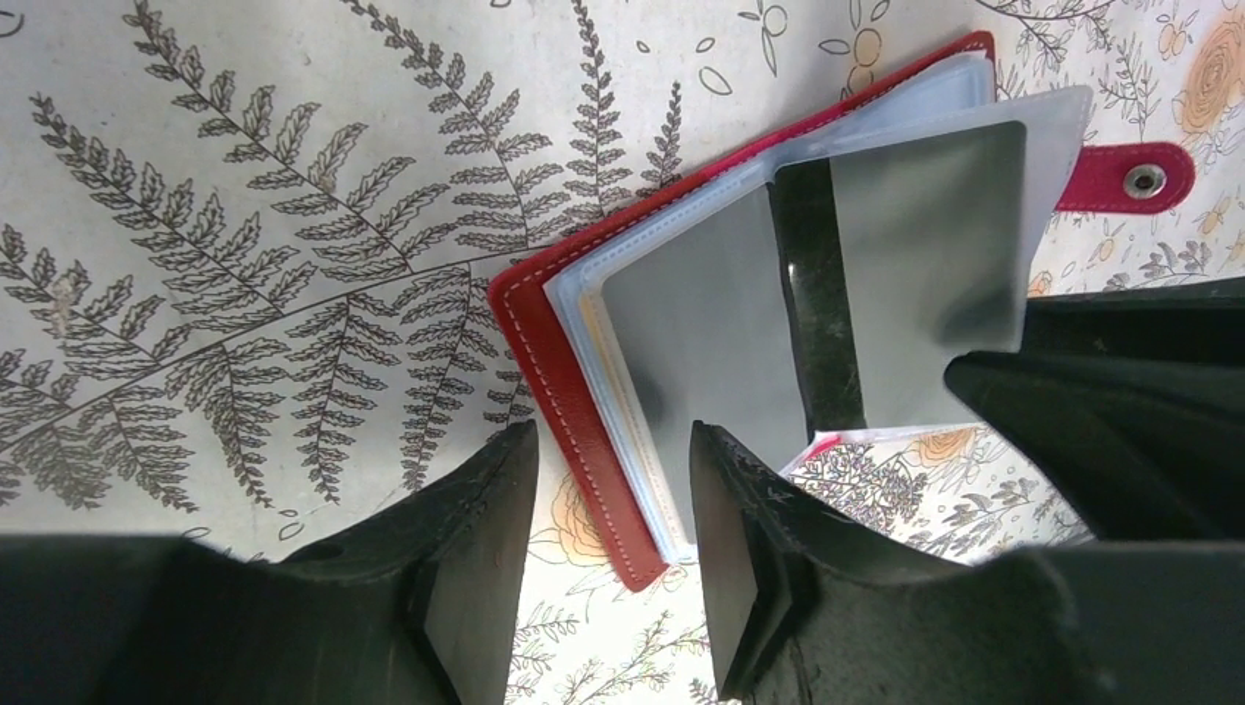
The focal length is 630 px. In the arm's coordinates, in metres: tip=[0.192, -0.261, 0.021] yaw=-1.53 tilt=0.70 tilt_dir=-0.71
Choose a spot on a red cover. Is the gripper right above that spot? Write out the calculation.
Red cover: at (516, 293)
Where the gripper would land: (608, 431)
Error right in the picture ≈ -0.020 m
Error up in the picture ≈ 0.036 m
Picture right, in the arm's axes = (cos(yaw), sin(yaw)) = (cos(-1.53), sin(-1.53)) = (0.041, -0.999)
Picture up, in the arm's axes = (-sin(yaw), cos(yaw)) = (0.999, 0.041)
Move = error right * picture right + error up * picture up = -0.020 * (0.041, -0.999) + 0.036 * (0.999, 0.041) = (0.035, 0.021) m
Target = tip + move = (0.192, -0.261) + (0.035, 0.021) = (0.227, -0.240) m
Length of the move = sqrt(0.035^2 + 0.021^2) = 0.041 m
Lined up (within 0.02 m)? 0.041 >= 0.02, so no
